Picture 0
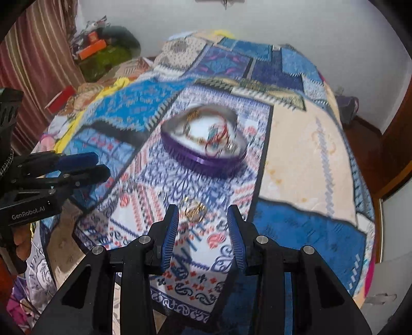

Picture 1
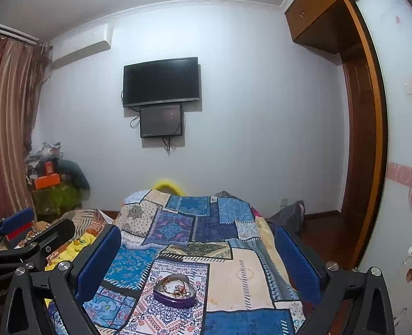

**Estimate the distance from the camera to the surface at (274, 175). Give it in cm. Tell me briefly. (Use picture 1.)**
177.3 centimeters from the camera.

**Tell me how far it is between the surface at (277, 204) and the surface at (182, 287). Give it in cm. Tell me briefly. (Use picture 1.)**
roughly 167.5 centimeters

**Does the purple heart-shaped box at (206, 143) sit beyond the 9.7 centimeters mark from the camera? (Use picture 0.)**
yep

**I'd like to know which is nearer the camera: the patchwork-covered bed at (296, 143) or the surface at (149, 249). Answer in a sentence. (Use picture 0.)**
The surface at (149, 249) sits closer.

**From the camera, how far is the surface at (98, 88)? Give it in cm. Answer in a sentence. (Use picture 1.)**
Its depth is about 157.8 centimeters.

